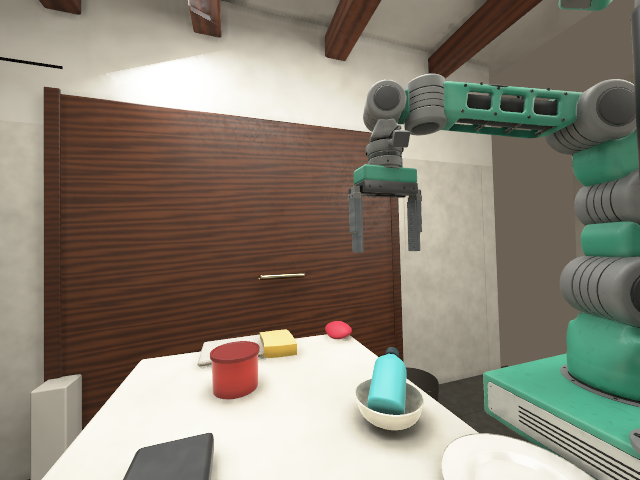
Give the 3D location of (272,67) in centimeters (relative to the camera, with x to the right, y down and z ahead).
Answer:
(-35.3, -128.1, 194.7)

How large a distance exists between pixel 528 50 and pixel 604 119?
9.502ft

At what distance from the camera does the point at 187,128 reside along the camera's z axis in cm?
172.4

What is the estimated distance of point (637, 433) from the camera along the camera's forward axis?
33.3 centimetres

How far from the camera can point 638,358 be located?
1.333 feet

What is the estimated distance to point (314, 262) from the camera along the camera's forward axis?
1.967m

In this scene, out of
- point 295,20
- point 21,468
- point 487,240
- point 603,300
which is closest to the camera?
point 603,300

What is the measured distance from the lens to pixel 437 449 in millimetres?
425

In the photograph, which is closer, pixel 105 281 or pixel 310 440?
pixel 310 440

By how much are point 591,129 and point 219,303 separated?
183.6 centimetres

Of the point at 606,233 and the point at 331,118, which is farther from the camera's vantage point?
the point at 331,118

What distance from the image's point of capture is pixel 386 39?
223.6 centimetres

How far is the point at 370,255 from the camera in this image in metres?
2.114

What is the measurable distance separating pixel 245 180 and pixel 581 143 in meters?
1.698

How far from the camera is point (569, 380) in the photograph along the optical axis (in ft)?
1.568

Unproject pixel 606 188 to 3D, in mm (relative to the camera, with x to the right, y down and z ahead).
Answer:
(504, -91, 461)

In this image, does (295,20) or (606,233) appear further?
(295,20)

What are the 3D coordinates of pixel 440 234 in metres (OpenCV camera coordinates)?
(1.094, -0.050, 2.380)

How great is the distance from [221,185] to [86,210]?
770 millimetres

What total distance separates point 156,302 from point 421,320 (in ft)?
6.695

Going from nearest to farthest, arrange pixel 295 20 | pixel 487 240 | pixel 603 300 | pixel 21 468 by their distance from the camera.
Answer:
pixel 603 300
pixel 21 468
pixel 295 20
pixel 487 240

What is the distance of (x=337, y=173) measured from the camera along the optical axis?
204.6cm

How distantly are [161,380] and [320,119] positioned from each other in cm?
194.3
